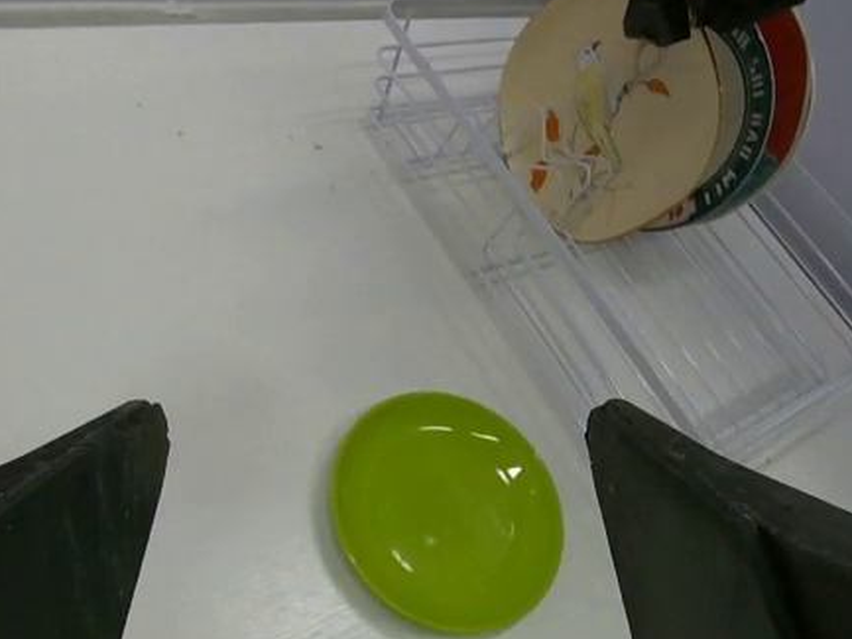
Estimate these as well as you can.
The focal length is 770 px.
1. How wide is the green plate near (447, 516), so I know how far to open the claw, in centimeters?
Roughly 15.2 cm.
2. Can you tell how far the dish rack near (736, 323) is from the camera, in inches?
Roughly 27.1 in.
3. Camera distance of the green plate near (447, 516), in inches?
Roughly 18.6 in.
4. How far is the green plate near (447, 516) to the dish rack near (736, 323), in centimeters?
Roughly 36.7 cm.
